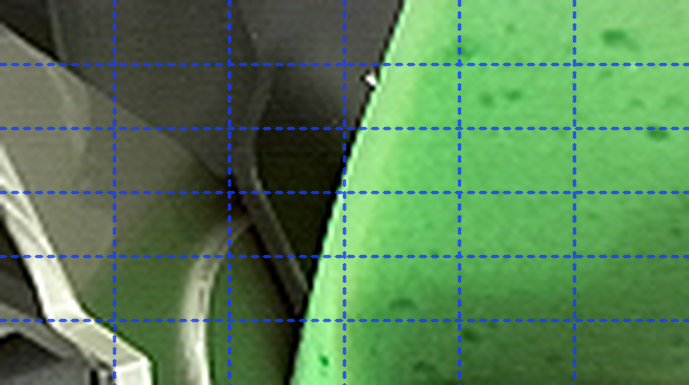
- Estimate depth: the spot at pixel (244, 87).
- 229 millimetres
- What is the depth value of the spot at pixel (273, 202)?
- 153 millimetres
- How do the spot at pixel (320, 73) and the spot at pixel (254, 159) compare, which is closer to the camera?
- the spot at pixel (254, 159)
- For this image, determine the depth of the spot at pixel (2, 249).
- 111 millimetres
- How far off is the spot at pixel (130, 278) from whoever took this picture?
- 121 millimetres
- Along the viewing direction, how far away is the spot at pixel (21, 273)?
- 111 millimetres
